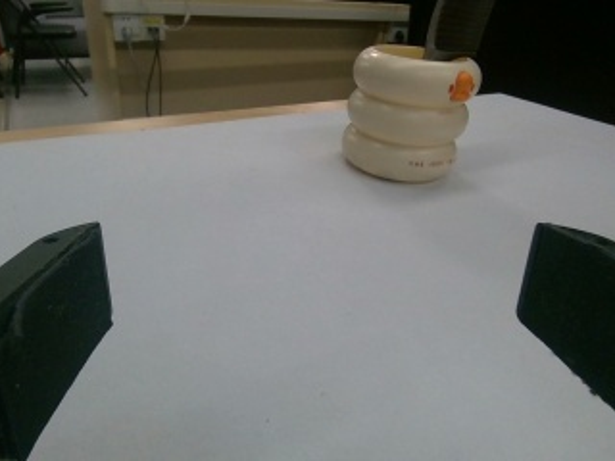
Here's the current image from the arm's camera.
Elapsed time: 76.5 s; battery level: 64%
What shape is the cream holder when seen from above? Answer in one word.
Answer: Round
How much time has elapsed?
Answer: 76.5 seconds
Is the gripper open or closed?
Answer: It is open
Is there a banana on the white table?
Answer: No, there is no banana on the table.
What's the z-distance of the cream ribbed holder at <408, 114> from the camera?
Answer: about 33.6 cm
